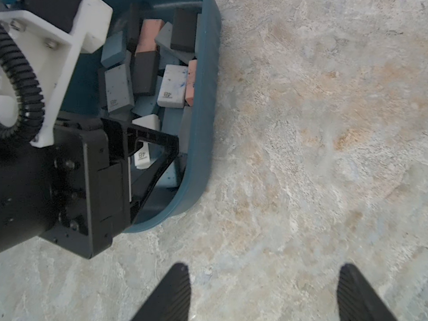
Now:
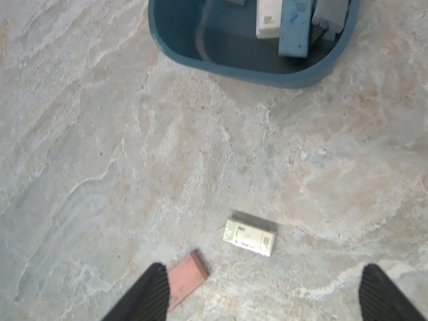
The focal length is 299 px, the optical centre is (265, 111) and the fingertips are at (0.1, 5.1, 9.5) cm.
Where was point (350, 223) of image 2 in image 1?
out of view
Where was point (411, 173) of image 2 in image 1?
[286, 277]
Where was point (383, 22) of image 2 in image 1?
[246, 135]
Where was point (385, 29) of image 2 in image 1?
[248, 142]
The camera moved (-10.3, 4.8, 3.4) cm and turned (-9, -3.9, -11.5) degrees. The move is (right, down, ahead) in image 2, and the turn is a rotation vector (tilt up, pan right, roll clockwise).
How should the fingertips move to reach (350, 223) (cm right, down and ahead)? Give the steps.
Match in image 1: out of view, so can't triangulate
Depth ≈ 23.8 cm
Right of the camera ≈ 6.8 cm
Down from the camera ≈ 8.4 cm
From the fingertips = (right, down, depth) − fingertips = (6.8, 8.4, 23.8) − (0.1, 5.1, 9.5) = (6.7, 3.3, 14.3) cm
If I closed now, would that point be between the fingertips? no
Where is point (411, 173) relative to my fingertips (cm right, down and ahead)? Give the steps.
Match in image 1: (286, 277)
Lens distortion: small
Corrected for the turn = (286, 277) rotated by (9, 3.9, 11.5) degrees = (277, 223)
Disparity in x = 277 − 411 = -134 px
Pixels from centre = 277 − 265 = 12 px
Depth = (focal length × move right − pixels from centre × move ahead) ÷ disparity = (299 × (-10.3) − 12 × 3.4) ÷ (-134) = (-3079.7 − 40.8) ÷ (-134) = -3120.5 ÷ (-134) = 23.3 cm
Right of the camera ≈ 11.4 cm
Down from the camera ≈ 4.5 cm
From the fingertips = (right, down, depth) − fingertips = (11.4, 4.5, 23.3) − (0.1, 5.1, 9.5) = (11.3, -0.6, 13.8) cm
If I closed now, would that point be between the fingertips? no
